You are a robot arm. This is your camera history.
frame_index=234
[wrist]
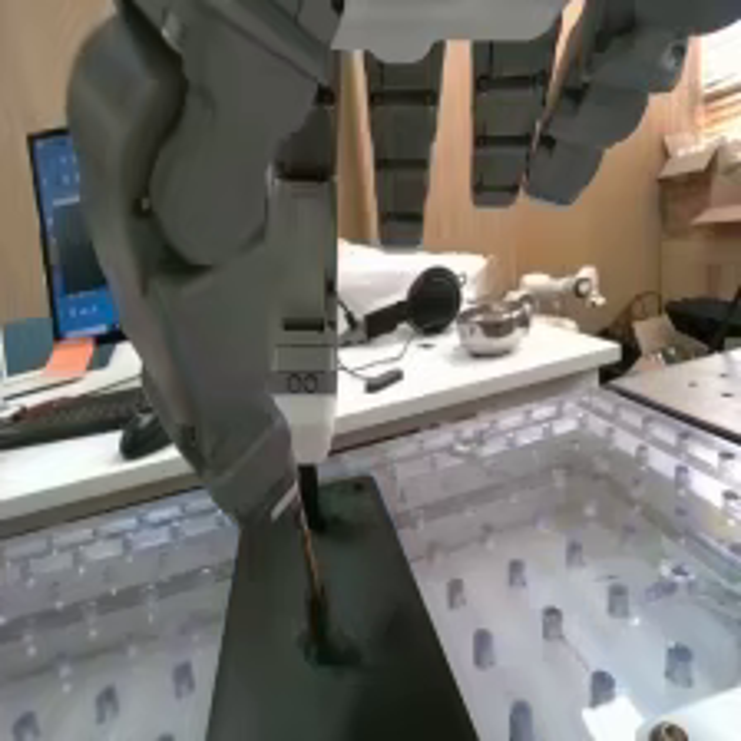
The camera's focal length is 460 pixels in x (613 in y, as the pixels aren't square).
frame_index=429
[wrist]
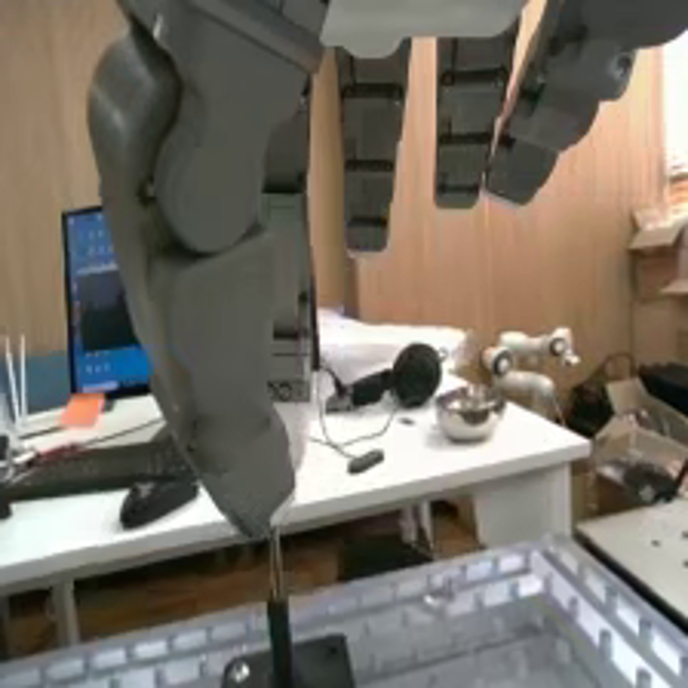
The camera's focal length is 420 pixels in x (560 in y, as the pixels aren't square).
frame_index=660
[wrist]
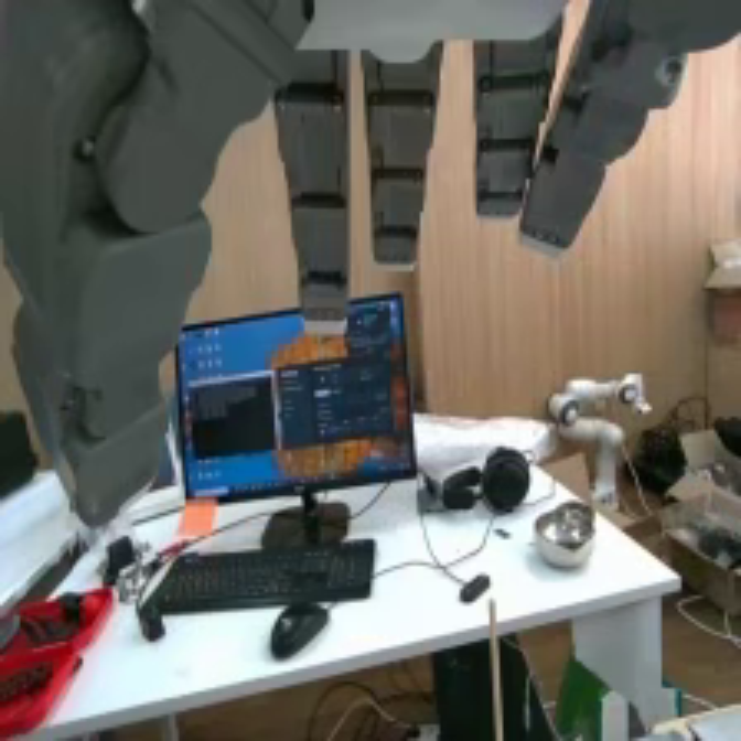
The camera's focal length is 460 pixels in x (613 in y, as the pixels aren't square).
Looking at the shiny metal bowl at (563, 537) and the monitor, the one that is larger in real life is the monitor.
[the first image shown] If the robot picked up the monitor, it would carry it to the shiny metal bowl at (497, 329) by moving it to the right in the frame.
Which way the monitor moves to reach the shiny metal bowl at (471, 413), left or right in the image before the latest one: right.
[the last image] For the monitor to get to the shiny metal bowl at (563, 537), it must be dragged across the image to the right.
